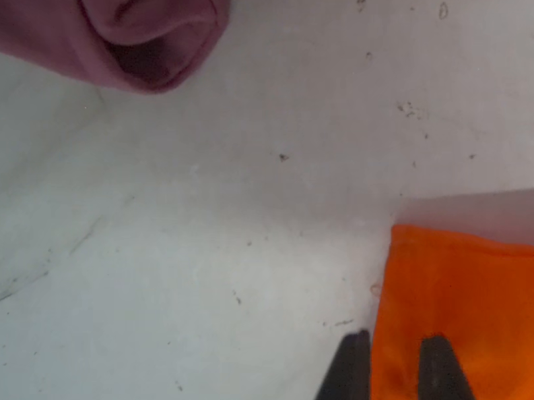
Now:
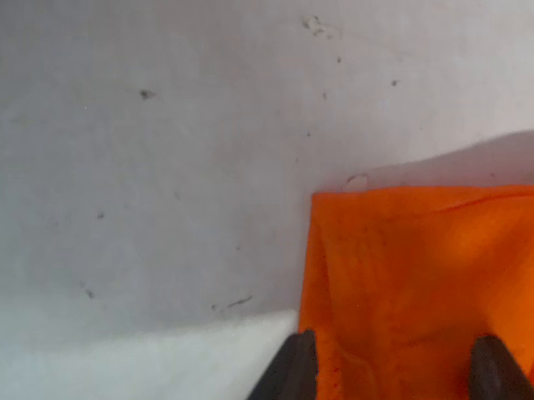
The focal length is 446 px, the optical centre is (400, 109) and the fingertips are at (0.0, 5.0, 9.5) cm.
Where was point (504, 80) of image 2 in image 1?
out of view
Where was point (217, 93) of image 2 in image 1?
[332, 158]
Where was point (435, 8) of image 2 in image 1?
[507, 96]
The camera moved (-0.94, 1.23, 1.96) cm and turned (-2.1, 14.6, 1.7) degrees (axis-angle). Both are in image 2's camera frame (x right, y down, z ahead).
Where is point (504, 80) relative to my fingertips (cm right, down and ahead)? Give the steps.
Match in image 1: out of view, so can't triangulate
Depth by eye ≈ 9.8 cm
Right of the camera = (x − centre x) × depth / focal length = (504 − 400) × 9.8 / 446 = 2.3 cm
Down from the camera = (y − centre y) × depth / focal length = (80 − 109) × 9.8 / 446 = -0.6 cm
Offset = (right, down, depth) − fingertips = (2.3, -0.6, 9.8) − (0.0, 5.0, 9.5) = (2.3, -5.6, 0.3) cm
Between the fingers? no
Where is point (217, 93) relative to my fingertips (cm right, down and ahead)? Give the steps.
Match in image 1: (332, 158)
Lens distortion: small
Corrected for the turn = (332, 158) rotated by (2.1, -14.6, -1.7) degrees = (210, 148)
Parallax in y = 148 − 93 = 55 px
Pixels from centre = 148 − 109 = 39 px
Depth = (focal length × move down − pixels from centre × move ahead) / parallax = (446 × 1.23 − 39 × 1.96) / 55 = (548.58 − 76.44) / 55 = 472.14 / 55 = 8.6 cm
Right of the camera = (x − centre x) × depth / focal length = (217 − 400) × 8.6 / 446 = -3.5 cm
Down from the camera = (y − centre y) × depth / focal length = (93 − 109) × 8.6 / 446 = -0.3 cm
Offset = (right, down, depth) − fingertips = (-3.5, -0.3, 8.6) − (0.0, 5.0, 9.5) = (-3.5, -5.3, -0.9) cm
Between the fingers? no
